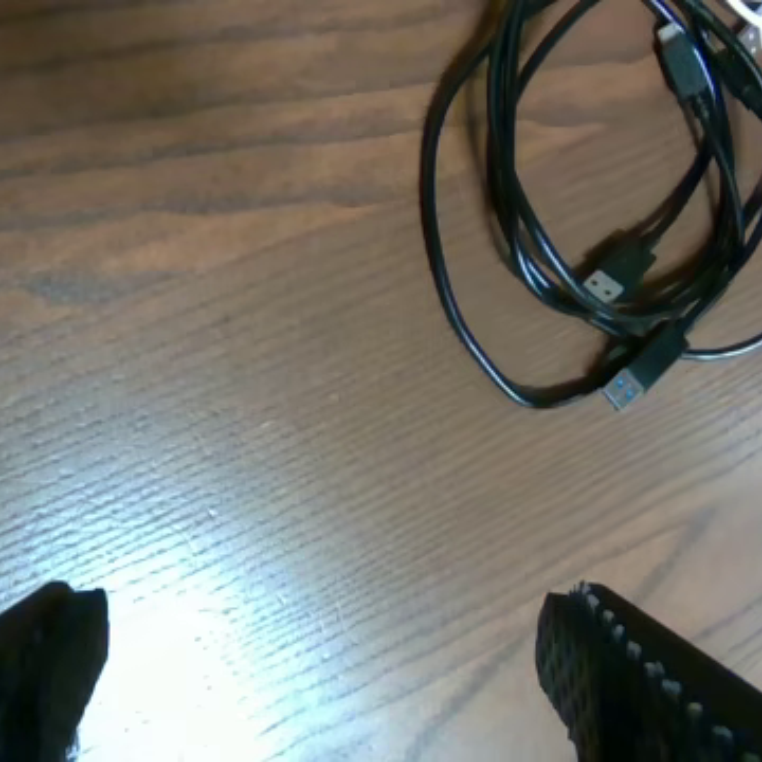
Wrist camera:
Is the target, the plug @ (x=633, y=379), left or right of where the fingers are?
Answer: right
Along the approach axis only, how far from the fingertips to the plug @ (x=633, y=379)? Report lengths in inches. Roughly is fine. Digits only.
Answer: 7
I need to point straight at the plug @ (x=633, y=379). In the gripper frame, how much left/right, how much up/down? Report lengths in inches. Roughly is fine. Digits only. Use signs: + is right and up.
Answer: (5, -2)
